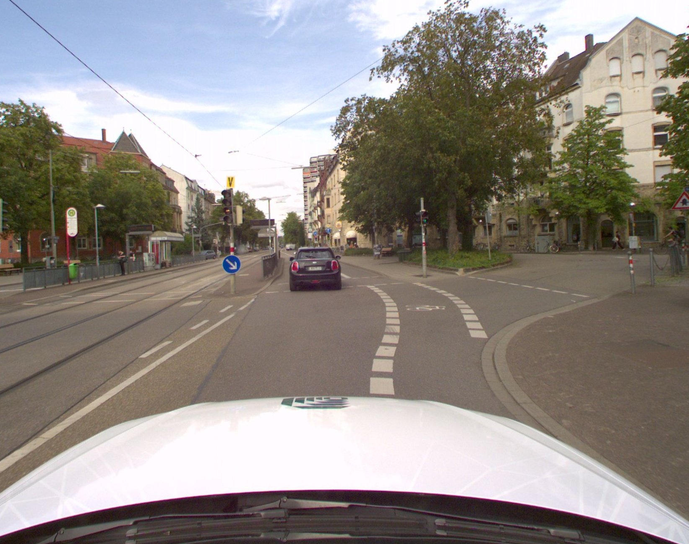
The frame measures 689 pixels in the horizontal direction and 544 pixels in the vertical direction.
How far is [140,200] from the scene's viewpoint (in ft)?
144

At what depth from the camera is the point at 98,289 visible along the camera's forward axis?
16.7 metres

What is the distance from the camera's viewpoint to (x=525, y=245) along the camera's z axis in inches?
1890

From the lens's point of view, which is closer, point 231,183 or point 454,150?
point 231,183

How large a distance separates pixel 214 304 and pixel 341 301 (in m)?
3.35

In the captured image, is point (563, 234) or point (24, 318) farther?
point (563, 234)

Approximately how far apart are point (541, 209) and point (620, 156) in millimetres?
11696

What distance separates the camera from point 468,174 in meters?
22.8

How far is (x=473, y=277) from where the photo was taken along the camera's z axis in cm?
1604

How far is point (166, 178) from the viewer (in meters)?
75.7

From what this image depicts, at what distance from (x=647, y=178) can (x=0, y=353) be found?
47.3 metres

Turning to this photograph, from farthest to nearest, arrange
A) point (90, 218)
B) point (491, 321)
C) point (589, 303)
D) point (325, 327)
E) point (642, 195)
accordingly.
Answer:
1. point (90, 218)
2. point (642, 195)
3. point (589, 303)
4. point (491, 321)
5. point (325, 327)

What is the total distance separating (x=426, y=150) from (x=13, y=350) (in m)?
17.5

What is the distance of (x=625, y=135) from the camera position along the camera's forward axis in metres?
38.9

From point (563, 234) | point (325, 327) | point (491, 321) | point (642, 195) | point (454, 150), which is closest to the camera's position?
point (325, 327)

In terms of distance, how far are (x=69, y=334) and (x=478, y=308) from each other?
8370mm

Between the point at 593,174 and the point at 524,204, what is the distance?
14.0m

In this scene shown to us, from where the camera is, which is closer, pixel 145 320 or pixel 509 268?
pixel 145 320

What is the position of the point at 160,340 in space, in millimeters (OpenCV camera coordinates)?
(-3091, 1126, 6615)

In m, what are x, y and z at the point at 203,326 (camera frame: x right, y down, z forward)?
(-2.76, 1.02, 7.74)

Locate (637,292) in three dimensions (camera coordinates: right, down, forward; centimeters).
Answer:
(687, 43, 1037)

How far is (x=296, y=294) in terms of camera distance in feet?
40.3

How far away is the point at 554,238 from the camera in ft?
128
